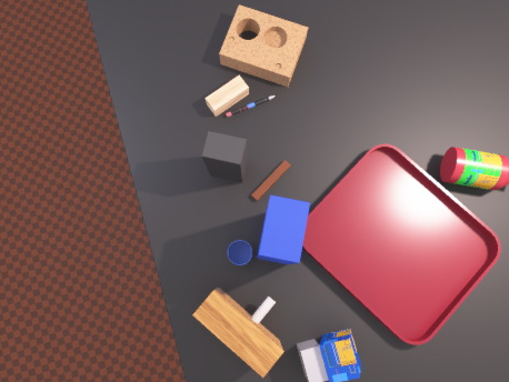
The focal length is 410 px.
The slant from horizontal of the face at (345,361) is 16°.
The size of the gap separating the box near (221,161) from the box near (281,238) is 6.9 cm.
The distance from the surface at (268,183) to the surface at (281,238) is 20.1 cm.
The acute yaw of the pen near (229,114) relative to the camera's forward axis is 65°.
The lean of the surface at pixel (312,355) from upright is 90°.
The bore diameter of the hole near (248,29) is 4.4 cm.
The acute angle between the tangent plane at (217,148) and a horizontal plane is 0°.
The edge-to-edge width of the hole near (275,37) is 4.4 cm.
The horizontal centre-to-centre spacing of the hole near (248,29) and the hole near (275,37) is 5.3 cm.
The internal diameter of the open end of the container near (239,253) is 4.0 cm.
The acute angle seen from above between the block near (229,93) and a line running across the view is 36°.
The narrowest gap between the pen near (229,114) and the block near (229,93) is 0.7 cm.
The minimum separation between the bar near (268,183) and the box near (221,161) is 2.9 cm.
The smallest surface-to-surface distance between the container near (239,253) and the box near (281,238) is 0.9 cm.
